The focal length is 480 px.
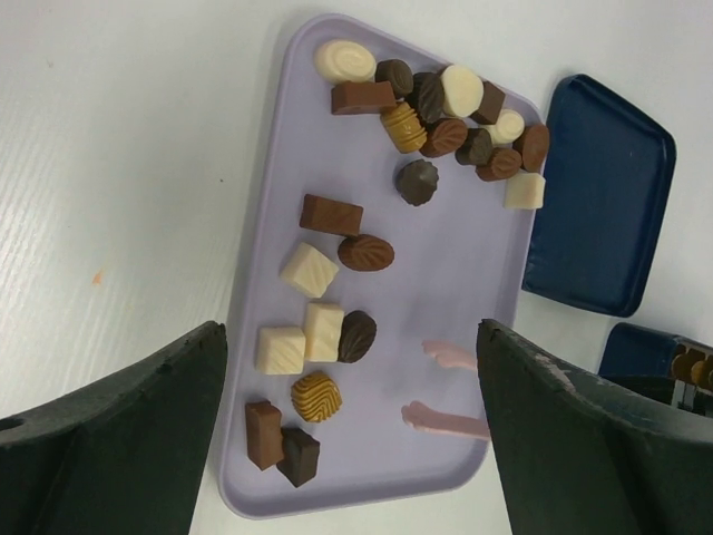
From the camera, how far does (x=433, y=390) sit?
1.190 feet

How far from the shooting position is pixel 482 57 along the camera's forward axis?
1.137ft

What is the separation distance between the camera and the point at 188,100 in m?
0.251

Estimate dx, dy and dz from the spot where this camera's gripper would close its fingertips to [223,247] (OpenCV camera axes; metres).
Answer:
(-0.073, -0.030, 0.121)

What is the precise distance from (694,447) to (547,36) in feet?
1.305

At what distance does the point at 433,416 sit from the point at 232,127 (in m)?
0.247

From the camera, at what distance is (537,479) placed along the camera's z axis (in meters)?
0.098

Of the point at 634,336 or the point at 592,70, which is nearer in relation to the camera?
the point at 592,70

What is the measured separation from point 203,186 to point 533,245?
0.267m

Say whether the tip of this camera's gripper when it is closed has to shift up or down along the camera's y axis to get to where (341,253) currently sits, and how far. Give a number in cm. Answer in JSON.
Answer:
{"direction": "up", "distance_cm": 2.8}

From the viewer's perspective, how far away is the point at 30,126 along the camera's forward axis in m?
0.218

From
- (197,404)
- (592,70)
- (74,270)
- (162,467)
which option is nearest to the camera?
(162,467)

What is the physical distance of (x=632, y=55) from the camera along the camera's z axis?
43.4cm

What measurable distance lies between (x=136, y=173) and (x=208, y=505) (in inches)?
7.72

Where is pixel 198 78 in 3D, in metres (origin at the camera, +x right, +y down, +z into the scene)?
(-0.083, -0.099, 0.252)

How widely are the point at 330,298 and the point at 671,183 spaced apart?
1.260 feet

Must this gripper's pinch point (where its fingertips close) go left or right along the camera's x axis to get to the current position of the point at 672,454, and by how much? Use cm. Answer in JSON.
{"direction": "right", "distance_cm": 3.9}

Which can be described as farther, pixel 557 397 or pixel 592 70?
pixel 592 70

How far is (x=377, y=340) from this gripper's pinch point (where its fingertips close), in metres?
0.184

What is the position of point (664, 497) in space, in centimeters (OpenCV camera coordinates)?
(3.8, 2.8, 5.8)

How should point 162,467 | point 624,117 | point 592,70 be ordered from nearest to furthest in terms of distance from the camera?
point 162,467 < point 592,70 < point 624,117

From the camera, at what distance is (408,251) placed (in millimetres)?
334

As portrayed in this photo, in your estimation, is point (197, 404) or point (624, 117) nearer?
point (197, 404)

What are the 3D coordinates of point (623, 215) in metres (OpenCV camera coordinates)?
(0.254, -0.049, 0.456)

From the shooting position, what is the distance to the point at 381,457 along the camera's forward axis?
1.135 feet

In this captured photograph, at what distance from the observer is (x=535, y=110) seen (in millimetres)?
360

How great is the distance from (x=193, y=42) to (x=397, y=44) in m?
0.122
